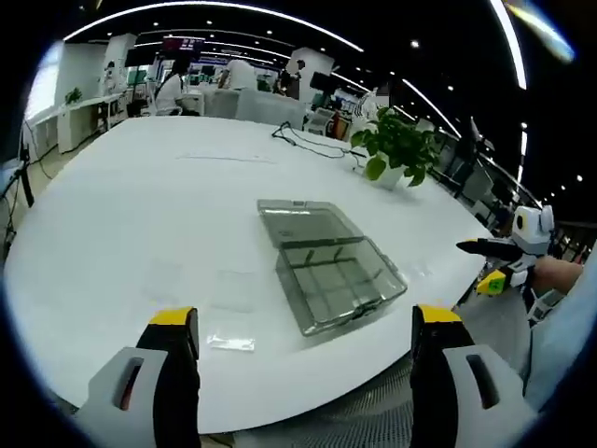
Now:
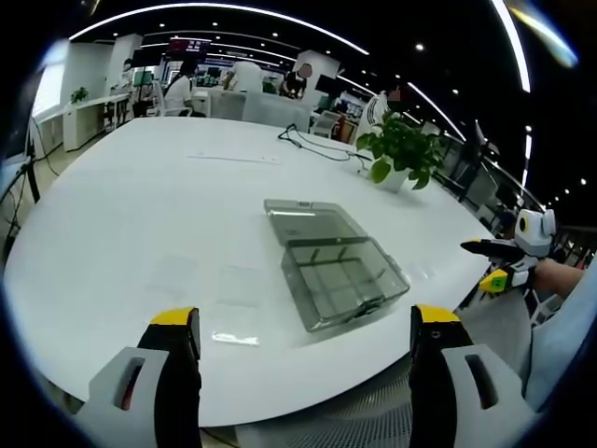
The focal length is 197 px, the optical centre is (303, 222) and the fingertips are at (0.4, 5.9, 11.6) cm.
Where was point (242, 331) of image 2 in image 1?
[237, 336]
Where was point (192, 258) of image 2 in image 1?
[185, 261]
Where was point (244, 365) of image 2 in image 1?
[241, 370]
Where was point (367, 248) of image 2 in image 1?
[363, 248]
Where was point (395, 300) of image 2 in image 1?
[392, 301]
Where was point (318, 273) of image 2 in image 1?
[313, 274]
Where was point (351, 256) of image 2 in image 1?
[346, 256]
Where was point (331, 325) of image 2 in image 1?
[327, 328]
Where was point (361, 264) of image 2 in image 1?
[357, 264]
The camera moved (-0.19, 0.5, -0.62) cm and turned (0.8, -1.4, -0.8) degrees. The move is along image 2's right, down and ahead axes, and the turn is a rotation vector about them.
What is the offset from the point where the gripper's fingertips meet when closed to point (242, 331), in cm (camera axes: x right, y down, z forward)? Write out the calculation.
Match in image 1: (237, 336)
Lens distortion: too large to triangulate
Depth ≈ 18.2 cm
Right of the camera ≈ -6.6 cm
Down from the camera ≈ 11.8 cm
Offset = (right, down, depth) − fingertips = (-6.6, 11.8, 18.2) − (0.4, 5.9, 11.6) = (-7.0, 5.9, 6.6) cm
Would the fingertips close on that exact spot? no
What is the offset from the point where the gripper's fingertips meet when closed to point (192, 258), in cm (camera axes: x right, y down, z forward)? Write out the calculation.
Match in image 1: (185, 261)
Lens distortion: too large to triangulate
Depth ≈ 23.2 cm
Right of the camera ≈ -14.9 cm
Down from the camera ≈ 4.7 cm
Offset = (right, down, depth) − fingertips = (-14.9, 4.7, 23.2) − (0.4, 5.9, 11.6) = (-15.3, -1.2, 11.6) cm
Would the fingertips close on that exact spot? no
